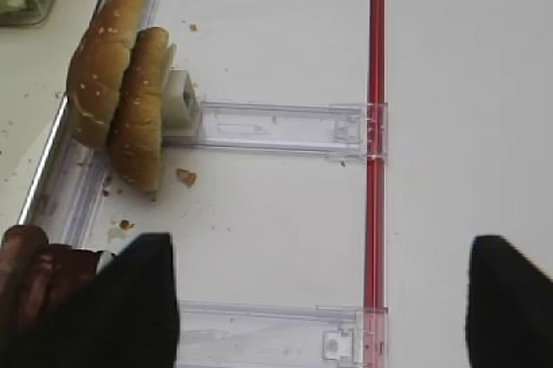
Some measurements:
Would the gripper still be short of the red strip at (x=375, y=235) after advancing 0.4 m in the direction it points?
No
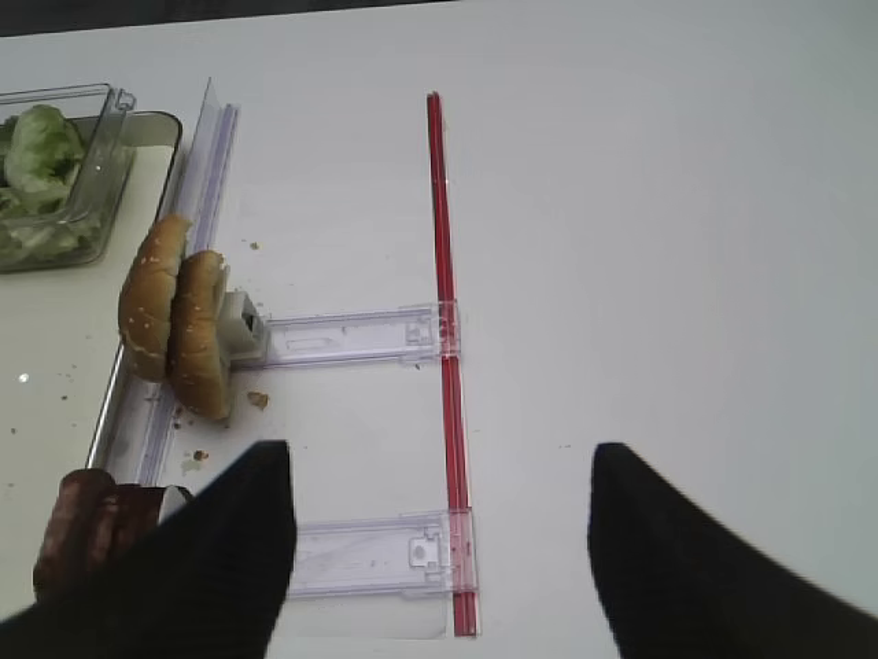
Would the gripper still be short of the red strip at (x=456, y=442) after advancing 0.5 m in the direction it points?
No
